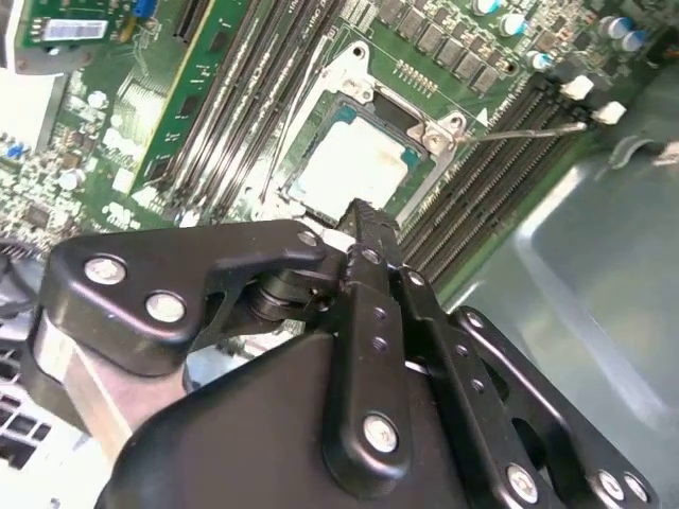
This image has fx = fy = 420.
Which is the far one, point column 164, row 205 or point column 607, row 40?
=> Point column 164, row 205
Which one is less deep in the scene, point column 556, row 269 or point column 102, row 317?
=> Point column 102, row 317
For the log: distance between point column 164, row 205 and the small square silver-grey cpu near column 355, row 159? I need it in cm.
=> 10.5 cm
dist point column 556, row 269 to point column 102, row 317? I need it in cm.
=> 18.6 cm
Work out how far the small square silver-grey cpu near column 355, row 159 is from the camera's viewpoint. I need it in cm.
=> 20.1 cm
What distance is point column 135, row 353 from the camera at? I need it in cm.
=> 6.4 cm
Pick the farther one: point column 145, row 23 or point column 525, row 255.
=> Point column 525, row 255
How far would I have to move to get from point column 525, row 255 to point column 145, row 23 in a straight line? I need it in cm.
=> 20.8 cm
